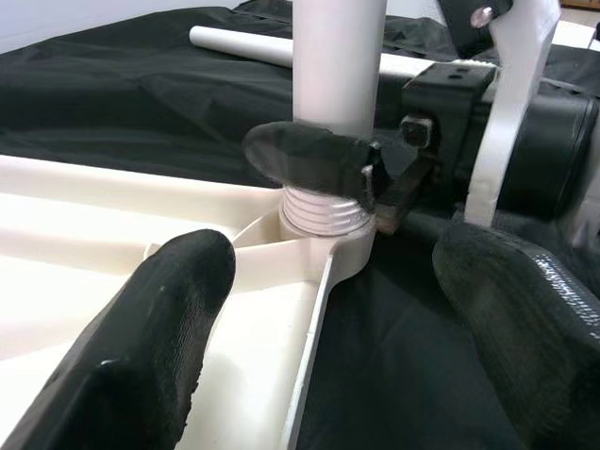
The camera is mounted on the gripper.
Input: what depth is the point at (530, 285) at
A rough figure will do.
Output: approximately 0.07 m
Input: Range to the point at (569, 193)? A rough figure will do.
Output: approximately 0.13 m
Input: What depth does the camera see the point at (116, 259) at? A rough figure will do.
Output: approximately 0.21 m
